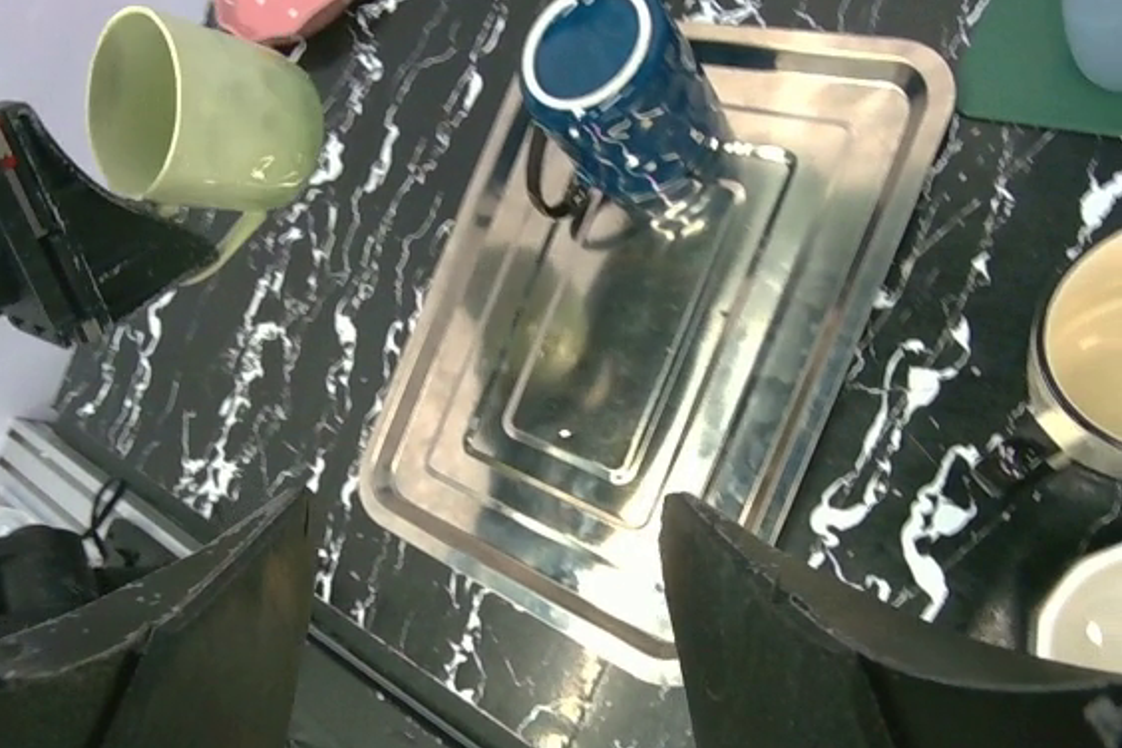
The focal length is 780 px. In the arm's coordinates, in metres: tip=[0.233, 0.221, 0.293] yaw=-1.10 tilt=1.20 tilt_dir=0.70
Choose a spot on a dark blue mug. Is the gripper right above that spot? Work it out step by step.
Dark blue mug: at (619, 94)
Where the gripper would land: (790, 571)
Offset right in the image ≈ -0.038 m
Offset up in the image ≈ 0.226 m
Image right, in the arm's axes = (cos(yaw), sin(yaw)) = (cos(-1.10), sin(-1.10)) = (0.454, -0.891)
Image up, in the arm's axes = (-sin(yaw), cos(yaw)) = (0.891, 0.454)
Move = offset right × image right + offset up × image up = -0.038 × (0.454, -0.891) + 0.226 × (0.891, 0.454) = (0.184, 0.136) m
Target = tip + move = (0.233, 0.221) + (0.184, 0.136) = (0.417, 0.357) m
Length of the move = √(0.184² + 0.136²) = 0.229 m
Lined up (within 0.02 m)? 0.229 ≥ 0.02, so no
